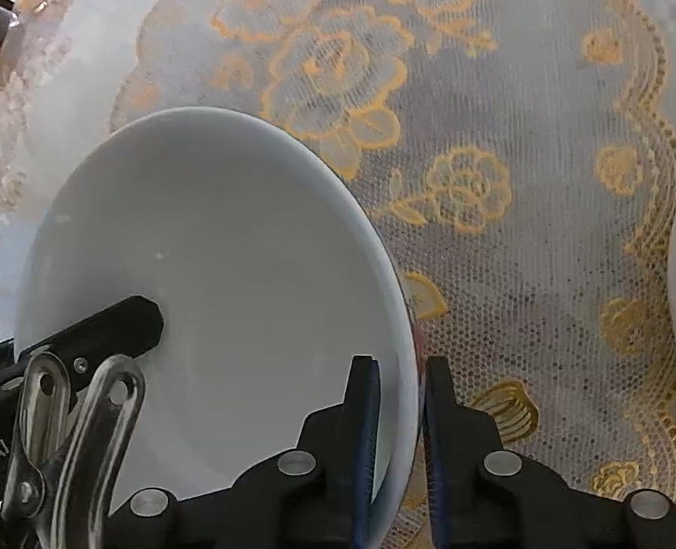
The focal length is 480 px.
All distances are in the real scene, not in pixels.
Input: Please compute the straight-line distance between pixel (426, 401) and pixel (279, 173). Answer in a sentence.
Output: It comes to 0.064 m.
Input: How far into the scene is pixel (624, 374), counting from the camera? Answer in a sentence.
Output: I'd say 0.144 m.
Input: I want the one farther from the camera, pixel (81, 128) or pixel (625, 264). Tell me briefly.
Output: Looks like pixel (81, 128).
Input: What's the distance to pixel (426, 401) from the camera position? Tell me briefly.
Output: About 0.095 m from the camera.
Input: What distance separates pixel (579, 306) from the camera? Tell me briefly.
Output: Estimated at 0.154 m.
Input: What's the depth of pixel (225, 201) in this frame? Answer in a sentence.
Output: I'd estimate 0.141 m.
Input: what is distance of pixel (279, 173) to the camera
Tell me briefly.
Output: 0.115 m.
